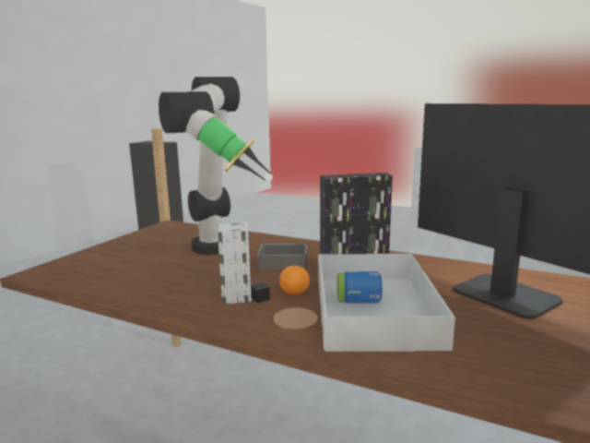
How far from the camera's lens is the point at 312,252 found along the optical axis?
1534 mm

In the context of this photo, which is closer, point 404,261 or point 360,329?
point 360,329

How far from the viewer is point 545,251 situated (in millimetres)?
1081

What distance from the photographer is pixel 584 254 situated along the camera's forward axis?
39.88 inches

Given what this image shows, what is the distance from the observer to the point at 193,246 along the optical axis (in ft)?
5.064

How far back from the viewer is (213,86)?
4.267ft

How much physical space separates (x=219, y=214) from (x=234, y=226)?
39.1 centimetres

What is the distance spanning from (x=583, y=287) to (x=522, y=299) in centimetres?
22.4

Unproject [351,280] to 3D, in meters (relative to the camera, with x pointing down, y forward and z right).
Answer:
(0.142, 1.117, 0.137)

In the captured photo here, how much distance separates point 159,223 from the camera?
75.03 inches

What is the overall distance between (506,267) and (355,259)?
384 millimetres

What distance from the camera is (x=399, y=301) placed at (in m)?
1.159

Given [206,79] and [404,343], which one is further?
[206,79]

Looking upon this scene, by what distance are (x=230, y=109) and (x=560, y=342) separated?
40.69 inches

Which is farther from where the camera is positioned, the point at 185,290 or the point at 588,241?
the point at 185,290

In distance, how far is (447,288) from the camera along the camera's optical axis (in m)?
1.238

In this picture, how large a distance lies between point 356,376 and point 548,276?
75.4cm

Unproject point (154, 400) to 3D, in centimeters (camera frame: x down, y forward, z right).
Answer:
(82.8, 213.9, -65.2)

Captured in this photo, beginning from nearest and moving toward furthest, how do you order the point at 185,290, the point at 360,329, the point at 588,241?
the point at 360,329 < the point at 588,241 < the point at 185,290

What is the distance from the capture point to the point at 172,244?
5.389ft

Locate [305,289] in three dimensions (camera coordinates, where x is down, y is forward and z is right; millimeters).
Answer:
(177, 1203, 28)

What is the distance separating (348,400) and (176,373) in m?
0.880

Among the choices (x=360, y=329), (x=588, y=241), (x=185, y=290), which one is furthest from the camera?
(x=185, y=290)
